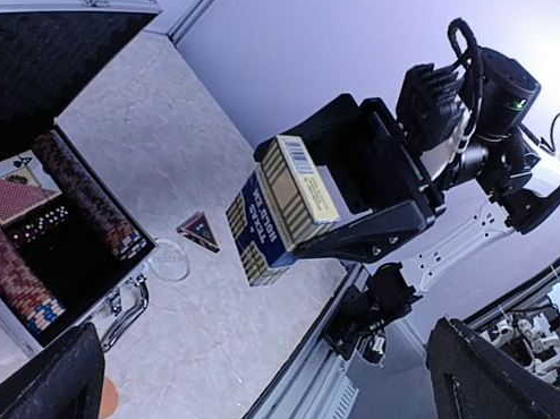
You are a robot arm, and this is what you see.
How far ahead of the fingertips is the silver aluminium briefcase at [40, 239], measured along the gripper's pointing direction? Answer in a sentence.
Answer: The fingertips would come level with the silver aluminium briefcase after a forward move of 225 mm.
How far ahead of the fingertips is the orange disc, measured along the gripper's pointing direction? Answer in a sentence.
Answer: The fingertips would come level with the orange disc after a forward move of 114 mm.
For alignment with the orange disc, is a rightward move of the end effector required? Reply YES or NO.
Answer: NO.
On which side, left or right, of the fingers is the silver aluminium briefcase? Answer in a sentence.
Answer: The lateral correction needed for the silver aluminium briefcase is to the left.
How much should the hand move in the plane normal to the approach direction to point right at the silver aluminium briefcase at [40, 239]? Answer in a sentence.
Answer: Aligning the claw with the silver aluminium briefcase at [40, 239] in gripper coordinates takes 224 mm to the left and 152 mm down.
